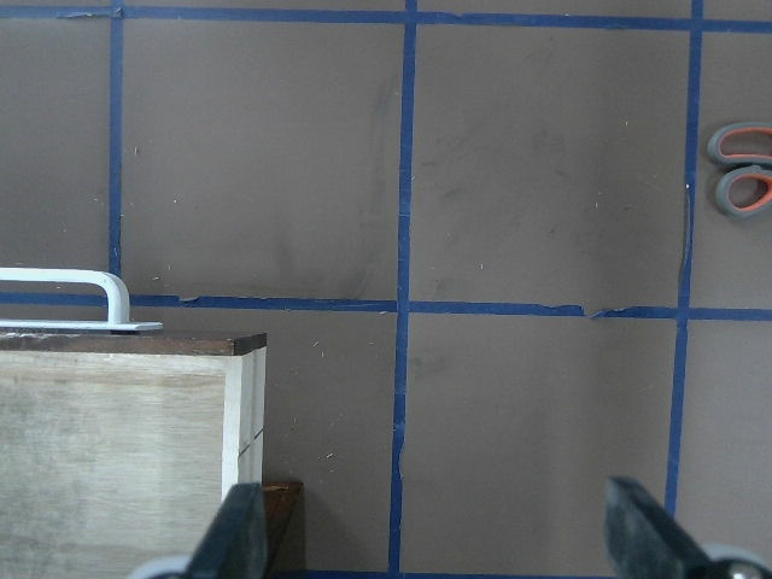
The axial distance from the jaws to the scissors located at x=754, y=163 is 32 centimeters.
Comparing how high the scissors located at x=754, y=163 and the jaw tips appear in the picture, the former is higher.
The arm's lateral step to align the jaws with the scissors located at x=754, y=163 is 29 centimeters right.
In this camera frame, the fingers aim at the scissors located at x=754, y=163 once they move up.
